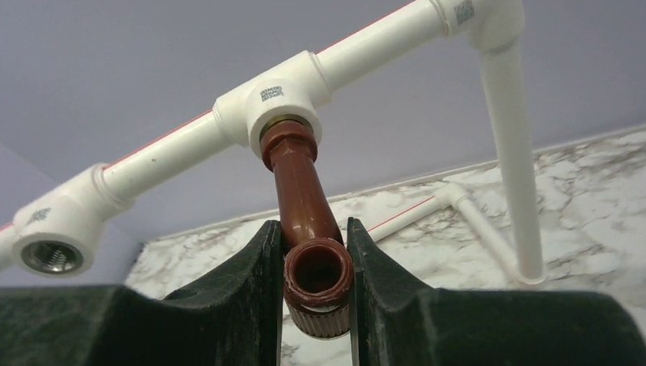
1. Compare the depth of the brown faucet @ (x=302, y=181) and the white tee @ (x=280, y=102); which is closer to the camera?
brown faucet
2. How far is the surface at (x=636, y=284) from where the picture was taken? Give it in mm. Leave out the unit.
377
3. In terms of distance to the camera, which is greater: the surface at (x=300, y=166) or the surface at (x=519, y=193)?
surface at (x=519, y=193)
